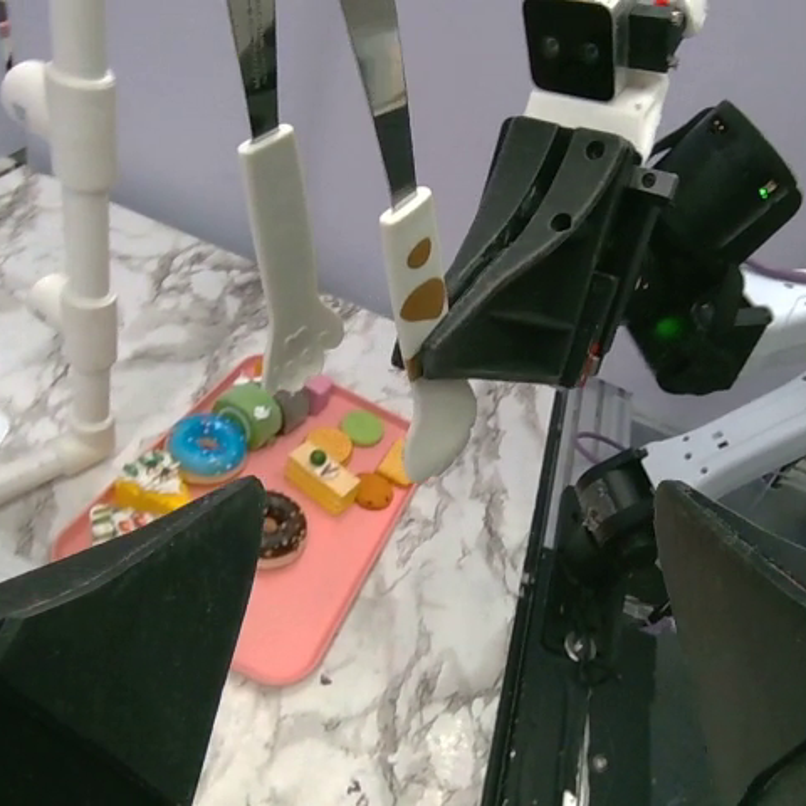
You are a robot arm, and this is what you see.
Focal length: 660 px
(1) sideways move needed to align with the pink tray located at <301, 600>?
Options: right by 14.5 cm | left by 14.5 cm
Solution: left by 14.5 cm
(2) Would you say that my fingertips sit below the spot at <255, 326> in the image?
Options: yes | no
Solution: yes
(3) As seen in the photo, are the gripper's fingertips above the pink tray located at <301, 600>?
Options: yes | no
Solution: yes
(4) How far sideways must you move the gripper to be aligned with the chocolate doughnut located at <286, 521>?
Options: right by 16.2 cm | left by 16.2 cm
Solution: left by 16.2 cm
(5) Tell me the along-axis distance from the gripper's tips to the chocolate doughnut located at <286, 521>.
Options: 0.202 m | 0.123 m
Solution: 0.202 m
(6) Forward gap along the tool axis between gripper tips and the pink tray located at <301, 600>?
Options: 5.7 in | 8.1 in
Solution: 5.7 in
